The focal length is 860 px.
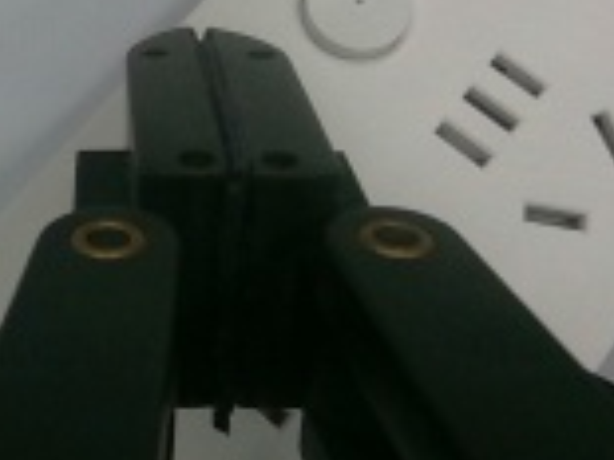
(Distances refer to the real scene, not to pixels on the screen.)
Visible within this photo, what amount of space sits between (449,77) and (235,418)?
0.181 feet

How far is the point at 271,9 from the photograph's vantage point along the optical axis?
119mm

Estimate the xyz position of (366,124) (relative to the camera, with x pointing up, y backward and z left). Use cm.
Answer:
(1.4, -11.7, -0.7)

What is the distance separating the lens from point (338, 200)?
0.084m

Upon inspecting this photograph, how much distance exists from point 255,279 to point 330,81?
0.044m

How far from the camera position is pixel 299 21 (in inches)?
4.68

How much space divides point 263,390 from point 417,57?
56 millimetres

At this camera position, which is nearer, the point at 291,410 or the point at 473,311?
the point at 473,311

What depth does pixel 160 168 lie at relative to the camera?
79 millimetres

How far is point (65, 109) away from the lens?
0.140 metres

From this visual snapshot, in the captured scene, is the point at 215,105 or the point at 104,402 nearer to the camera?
the point at 104,402

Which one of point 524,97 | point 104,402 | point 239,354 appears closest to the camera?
point 104,402

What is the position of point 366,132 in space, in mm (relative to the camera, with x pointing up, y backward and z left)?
(13, -117, -7)

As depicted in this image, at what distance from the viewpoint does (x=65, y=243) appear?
2.85 inches

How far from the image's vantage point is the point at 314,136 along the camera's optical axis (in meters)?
0.087

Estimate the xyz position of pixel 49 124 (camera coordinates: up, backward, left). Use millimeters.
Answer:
(17, -139, 43)

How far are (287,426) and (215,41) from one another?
1.83 inches

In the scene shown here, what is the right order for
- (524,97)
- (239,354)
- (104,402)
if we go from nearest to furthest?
1. (104,402)
2. (239,354)
3. (524,97)

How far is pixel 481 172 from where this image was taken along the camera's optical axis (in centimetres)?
11.8

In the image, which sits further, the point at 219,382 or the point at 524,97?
the point at 524,97

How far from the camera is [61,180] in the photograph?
0.099m
